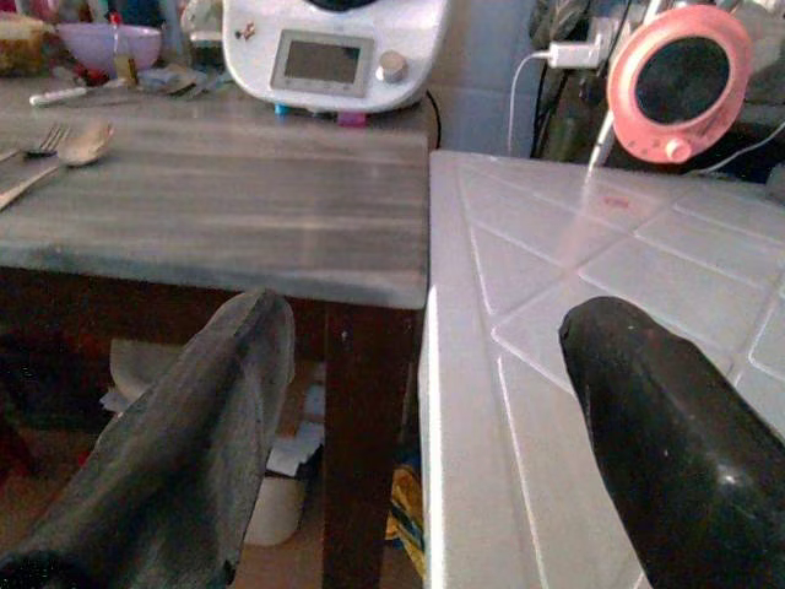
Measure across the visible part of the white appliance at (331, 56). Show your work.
Actual span ~ 25.9 cm
Edge pixels: (225, 56), (436, 56)
Span in pixels = 436 - 225 = 211 px
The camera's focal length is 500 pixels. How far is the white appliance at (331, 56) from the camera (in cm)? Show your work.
Depth = focal length * actual span / span in pixels = 500 * 25.9 / 211 = 61.4 cm
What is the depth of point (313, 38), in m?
0.605
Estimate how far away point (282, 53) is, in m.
0.605
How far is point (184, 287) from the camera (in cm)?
31.0
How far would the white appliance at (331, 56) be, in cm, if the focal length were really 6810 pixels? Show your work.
Depth = focal length * actual span / span in pixels = 6810 * 25.9 / 211 = 835.9 cm
